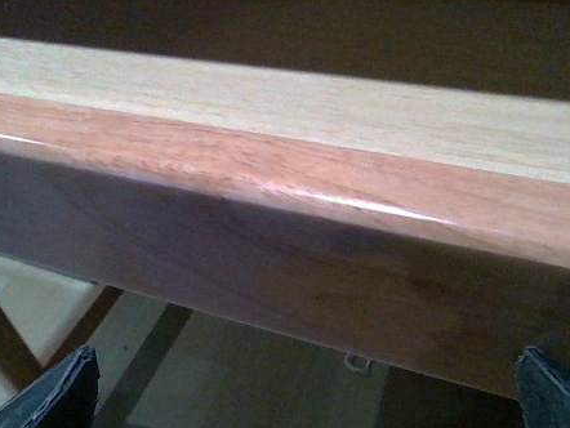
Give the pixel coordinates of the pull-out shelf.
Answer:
[274,194]

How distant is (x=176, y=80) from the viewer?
16.9cm

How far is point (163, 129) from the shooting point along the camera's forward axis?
11.7 cm

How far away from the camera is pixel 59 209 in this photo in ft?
0.41

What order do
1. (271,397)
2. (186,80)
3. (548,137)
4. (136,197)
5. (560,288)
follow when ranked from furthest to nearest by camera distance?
(271,397), (186,80), (548,137), (136,197), (560,288)

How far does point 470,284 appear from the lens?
0.10 meters

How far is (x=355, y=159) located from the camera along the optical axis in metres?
0.11

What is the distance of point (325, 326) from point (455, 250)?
4.0cm

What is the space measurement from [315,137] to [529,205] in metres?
0.06

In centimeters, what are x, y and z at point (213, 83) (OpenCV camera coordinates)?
(-2.3, -4.2, 16.8)

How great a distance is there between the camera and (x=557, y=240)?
0.09 m

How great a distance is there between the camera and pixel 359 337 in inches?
4.66

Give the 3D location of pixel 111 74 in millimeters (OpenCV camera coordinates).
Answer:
(-59, -47, 174)

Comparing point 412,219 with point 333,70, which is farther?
point 333,70

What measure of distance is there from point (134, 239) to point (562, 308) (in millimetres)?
92

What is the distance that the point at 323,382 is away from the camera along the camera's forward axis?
2.738ft

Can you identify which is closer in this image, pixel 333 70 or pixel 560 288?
pixel 560 288

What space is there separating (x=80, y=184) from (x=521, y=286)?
0.09 meters
